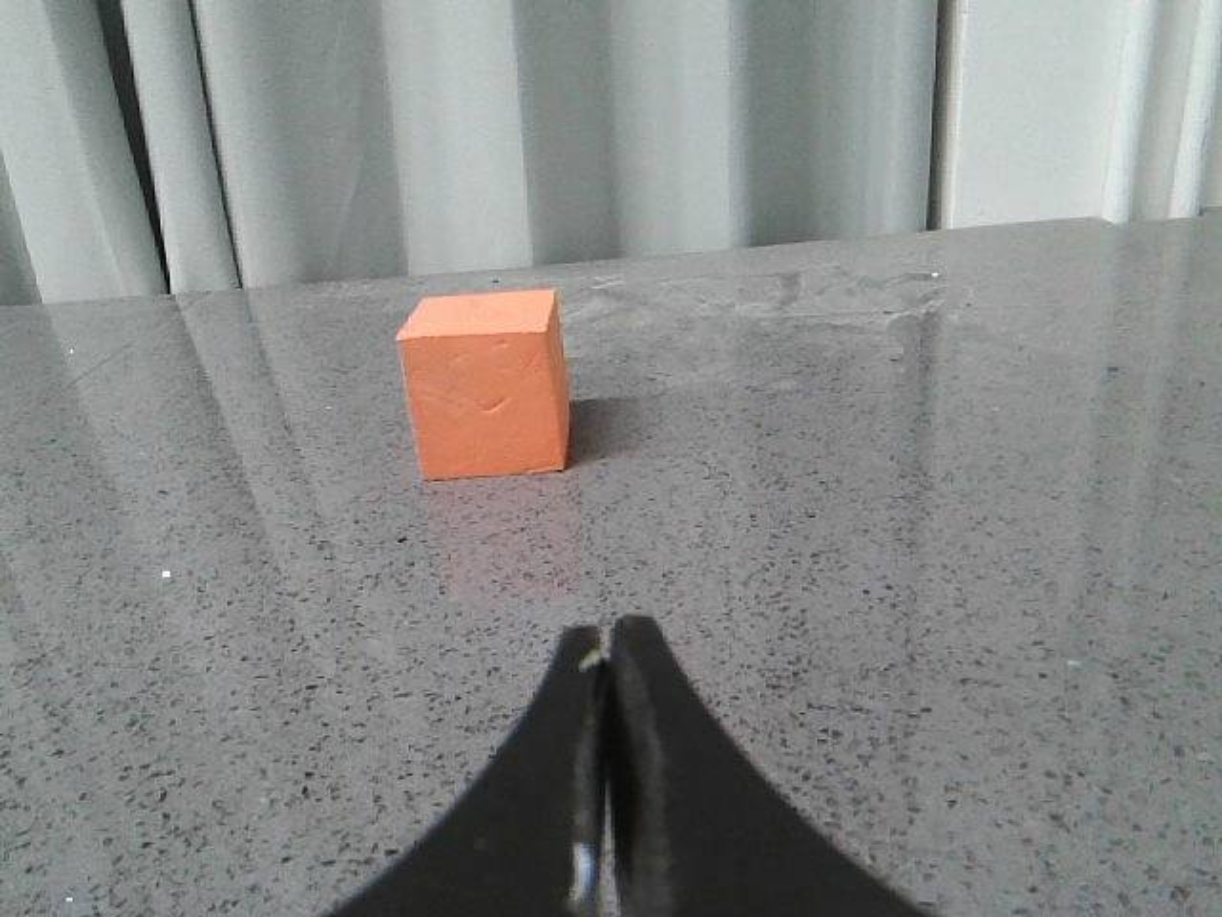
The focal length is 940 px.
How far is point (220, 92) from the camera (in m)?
0.665
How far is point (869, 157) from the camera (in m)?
0.692
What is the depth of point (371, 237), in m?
0.735
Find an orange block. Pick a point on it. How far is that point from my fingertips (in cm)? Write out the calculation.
Where the fingertips would meet: at (628, 694), depth ≈ 11.7 cm
Orange block: at (485, 377), depth ≈ 37.0 cm
Forward = object depth − fingertip depth = 37.0 − 11.7 = 25.3 cm
Right of the fingertips ≈ -5.0 cm
Down from the fingertips ≈ -5.5 cm
Straight-line distance = √(forward² + right² + down²) = √(25.3² + (-5.0)² + (-5.5)²) = 26.4 cm
